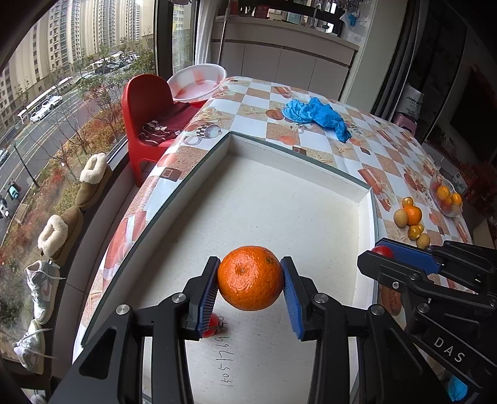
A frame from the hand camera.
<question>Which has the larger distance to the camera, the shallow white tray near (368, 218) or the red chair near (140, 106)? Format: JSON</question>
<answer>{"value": "red chair"}</answer>
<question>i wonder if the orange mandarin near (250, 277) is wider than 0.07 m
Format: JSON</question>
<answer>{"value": false}</answer>
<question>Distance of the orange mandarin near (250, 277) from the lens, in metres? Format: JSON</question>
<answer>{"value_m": 0.09}</answer>
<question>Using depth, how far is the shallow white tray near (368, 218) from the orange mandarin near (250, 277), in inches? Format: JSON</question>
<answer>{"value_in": 7}</answer>
